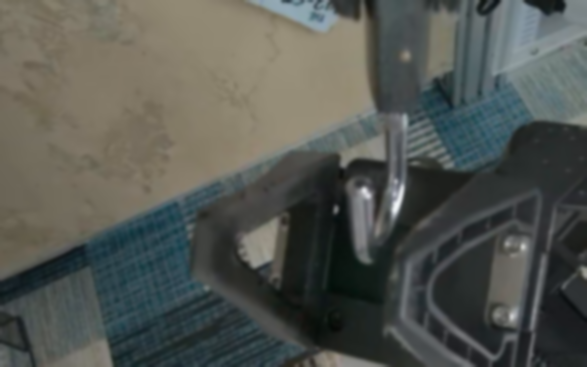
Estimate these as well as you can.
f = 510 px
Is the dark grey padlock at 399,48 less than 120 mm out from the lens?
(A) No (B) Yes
B

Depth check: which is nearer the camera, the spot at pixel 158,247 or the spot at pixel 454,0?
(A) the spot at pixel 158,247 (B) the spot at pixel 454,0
B

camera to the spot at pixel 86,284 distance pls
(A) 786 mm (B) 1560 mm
A

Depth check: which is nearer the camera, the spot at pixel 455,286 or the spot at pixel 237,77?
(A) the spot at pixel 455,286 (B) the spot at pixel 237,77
A

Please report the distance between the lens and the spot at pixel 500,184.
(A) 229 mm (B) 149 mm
B

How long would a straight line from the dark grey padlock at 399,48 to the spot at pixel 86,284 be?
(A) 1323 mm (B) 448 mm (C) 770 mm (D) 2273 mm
C

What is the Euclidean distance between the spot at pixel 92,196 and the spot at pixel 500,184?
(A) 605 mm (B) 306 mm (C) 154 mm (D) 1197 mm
A

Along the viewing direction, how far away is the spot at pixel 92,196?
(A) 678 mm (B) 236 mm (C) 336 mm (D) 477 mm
A

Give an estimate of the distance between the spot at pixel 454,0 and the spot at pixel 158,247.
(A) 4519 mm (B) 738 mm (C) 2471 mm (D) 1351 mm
B

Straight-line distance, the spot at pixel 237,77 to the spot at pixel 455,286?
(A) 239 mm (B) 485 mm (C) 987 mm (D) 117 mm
B

